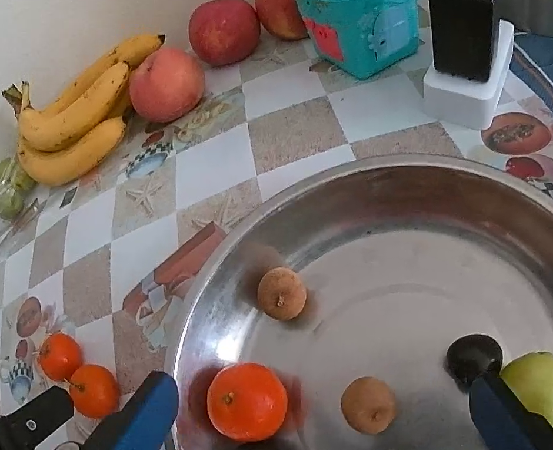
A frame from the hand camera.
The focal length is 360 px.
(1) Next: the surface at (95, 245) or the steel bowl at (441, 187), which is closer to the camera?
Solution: the steel bowl at (441, 187)
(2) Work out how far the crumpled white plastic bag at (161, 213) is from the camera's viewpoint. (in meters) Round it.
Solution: crumpled white plastic bag not found
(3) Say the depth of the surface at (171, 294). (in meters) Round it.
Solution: approximately 0.23 meters
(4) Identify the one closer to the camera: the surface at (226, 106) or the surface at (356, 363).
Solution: the surface at (356, 363)
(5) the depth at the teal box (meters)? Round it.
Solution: approximately 0.22 meters
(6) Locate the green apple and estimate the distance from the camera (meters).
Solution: (544, 387), 0.10 meters
